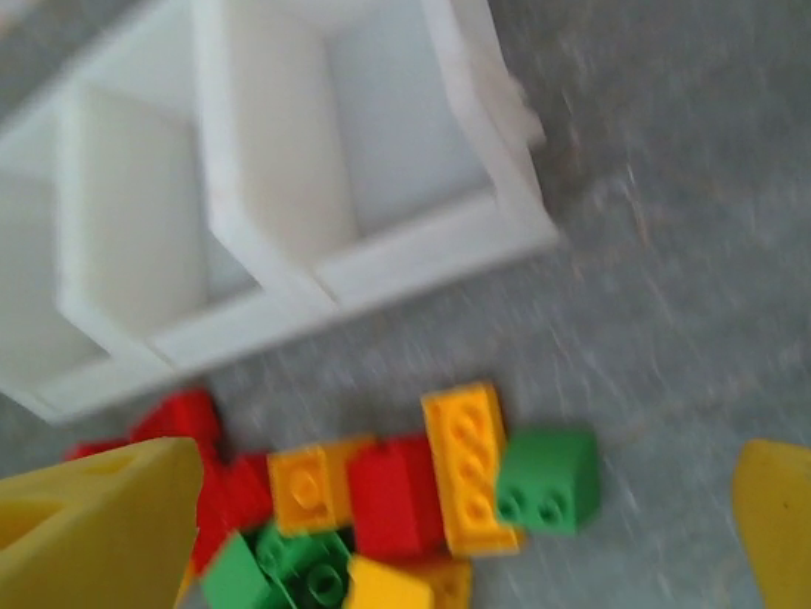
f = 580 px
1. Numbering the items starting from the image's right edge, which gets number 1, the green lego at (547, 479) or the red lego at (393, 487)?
The green lego.
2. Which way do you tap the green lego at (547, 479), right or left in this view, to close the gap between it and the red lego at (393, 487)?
Left.
